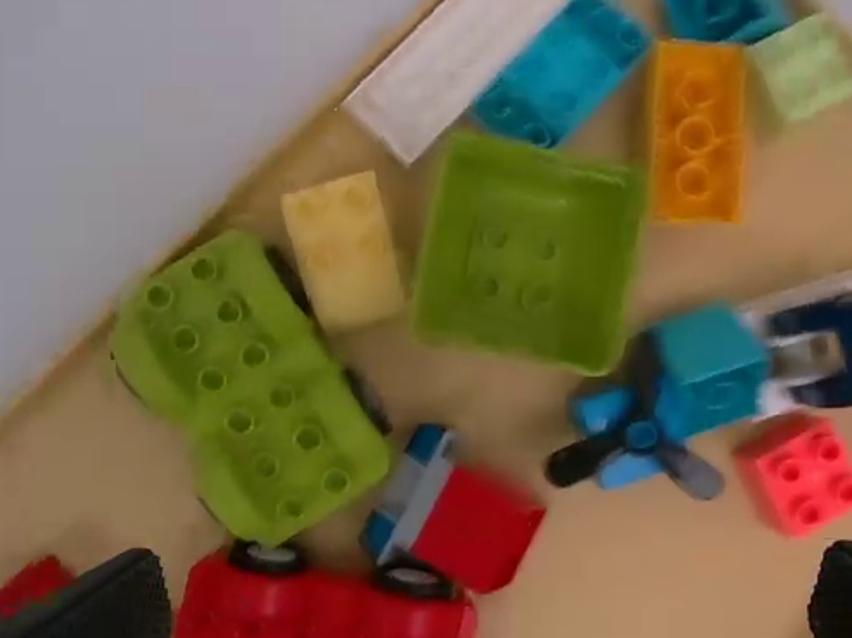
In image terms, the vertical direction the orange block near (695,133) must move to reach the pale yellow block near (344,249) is down.
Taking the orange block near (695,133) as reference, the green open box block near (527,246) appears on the left side in the photo.
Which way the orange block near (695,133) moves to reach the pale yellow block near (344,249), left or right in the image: left.
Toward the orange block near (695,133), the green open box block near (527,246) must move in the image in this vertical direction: up.
